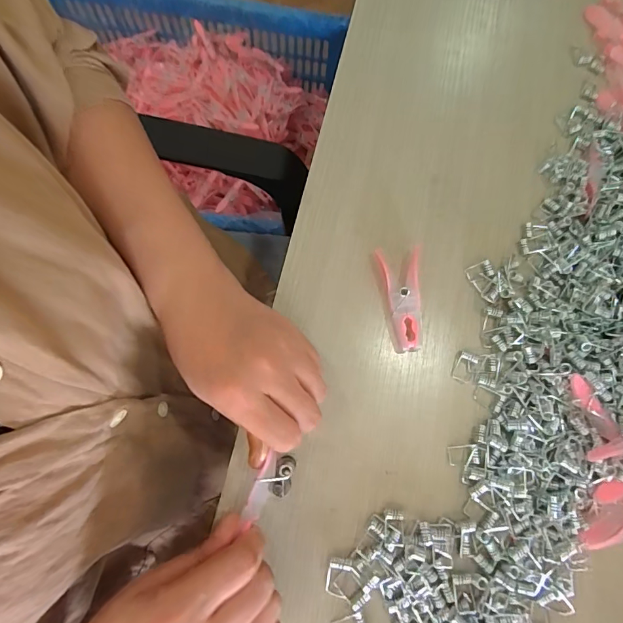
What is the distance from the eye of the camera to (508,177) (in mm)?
345

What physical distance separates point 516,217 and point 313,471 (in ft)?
0.86

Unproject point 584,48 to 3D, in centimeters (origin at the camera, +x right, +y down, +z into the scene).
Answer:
(27.3, -26.0, 38.9)

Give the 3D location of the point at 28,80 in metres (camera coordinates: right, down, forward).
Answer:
(-0.147, -0.122, 0.230)

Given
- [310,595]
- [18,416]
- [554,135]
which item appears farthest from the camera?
[554,135]

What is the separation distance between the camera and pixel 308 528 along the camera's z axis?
0.892 feet

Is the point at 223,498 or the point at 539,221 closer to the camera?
the point at 223,498

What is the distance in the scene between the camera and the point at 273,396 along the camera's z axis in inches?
9.30

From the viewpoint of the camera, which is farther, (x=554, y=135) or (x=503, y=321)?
(x=554, y=135)

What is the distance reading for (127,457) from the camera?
0.26 m

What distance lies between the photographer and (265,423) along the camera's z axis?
9.09 inches

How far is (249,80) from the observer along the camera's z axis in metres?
0.77

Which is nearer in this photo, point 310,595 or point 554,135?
point 310,595

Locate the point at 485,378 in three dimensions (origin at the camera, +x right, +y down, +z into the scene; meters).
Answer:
(0.133, 0.050, 0.303)

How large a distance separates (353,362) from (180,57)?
77.2 centimetres

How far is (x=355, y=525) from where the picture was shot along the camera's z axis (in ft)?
0.90

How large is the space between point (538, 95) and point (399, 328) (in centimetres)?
27.1

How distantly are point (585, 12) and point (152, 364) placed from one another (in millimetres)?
522

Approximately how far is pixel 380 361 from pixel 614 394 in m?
0.17

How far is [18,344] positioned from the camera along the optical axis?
0.585 ft

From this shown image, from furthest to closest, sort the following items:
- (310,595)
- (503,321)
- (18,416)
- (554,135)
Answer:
(554,135), (503,321), (310,595), (18,416)

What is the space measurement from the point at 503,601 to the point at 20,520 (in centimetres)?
27.7

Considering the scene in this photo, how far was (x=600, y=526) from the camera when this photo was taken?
0.28 m
